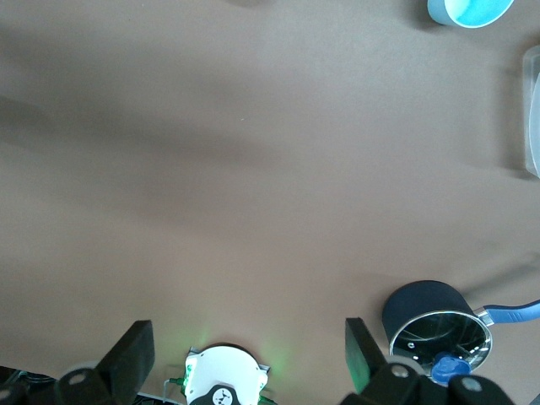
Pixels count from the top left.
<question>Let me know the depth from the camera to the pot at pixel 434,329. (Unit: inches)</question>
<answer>25.2 in</answer>
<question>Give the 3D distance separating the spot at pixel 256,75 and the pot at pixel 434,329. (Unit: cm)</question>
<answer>58.1 cm</answer>
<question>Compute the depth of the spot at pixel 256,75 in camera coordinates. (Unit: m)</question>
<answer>0.490 m</answer>
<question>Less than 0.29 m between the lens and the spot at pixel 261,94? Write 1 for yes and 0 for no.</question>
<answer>0</answer>
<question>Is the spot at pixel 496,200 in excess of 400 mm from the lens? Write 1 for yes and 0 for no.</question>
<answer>1</answer>
